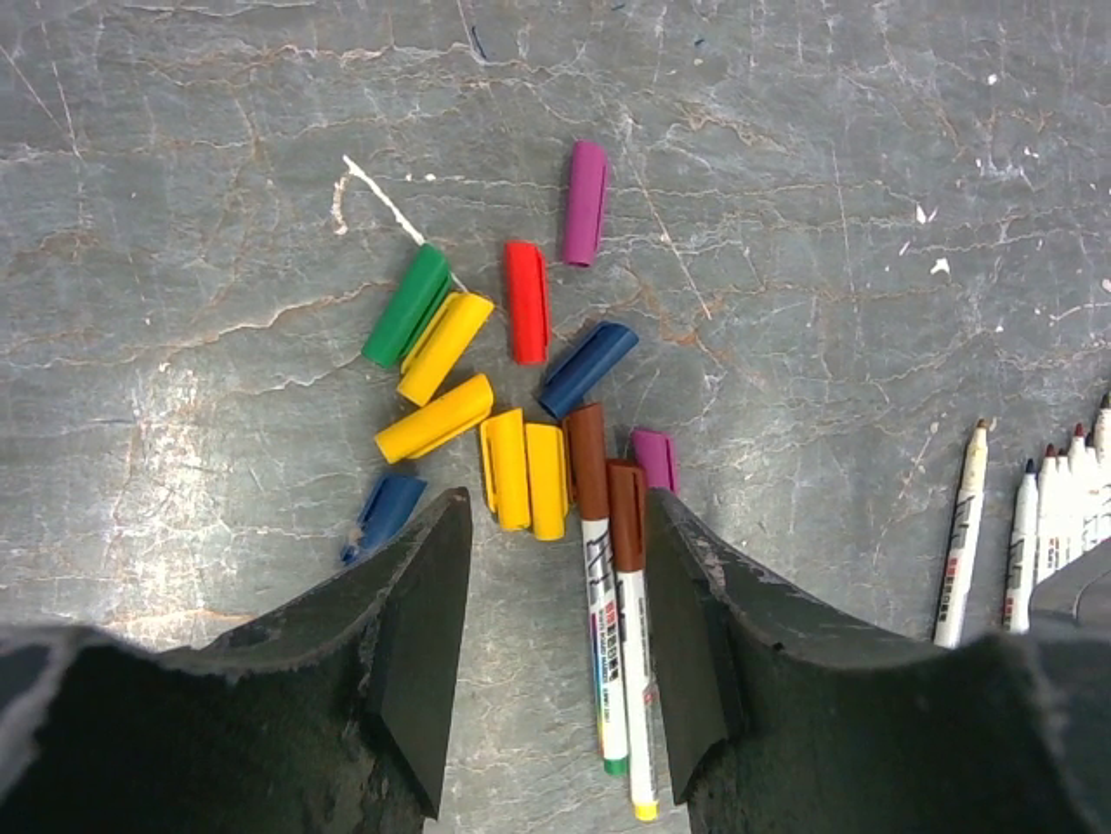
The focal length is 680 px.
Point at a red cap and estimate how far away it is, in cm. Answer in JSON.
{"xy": [526, 273], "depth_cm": 22.9}
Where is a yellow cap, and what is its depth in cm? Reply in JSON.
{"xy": [460, 317], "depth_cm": 22.3}
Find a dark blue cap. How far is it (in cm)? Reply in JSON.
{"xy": [611, 339], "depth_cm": 24.1}
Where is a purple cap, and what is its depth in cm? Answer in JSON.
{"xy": [587, 157], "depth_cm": 23.4}
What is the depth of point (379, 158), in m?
0.222
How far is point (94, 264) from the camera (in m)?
0.198
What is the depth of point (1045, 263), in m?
0.323
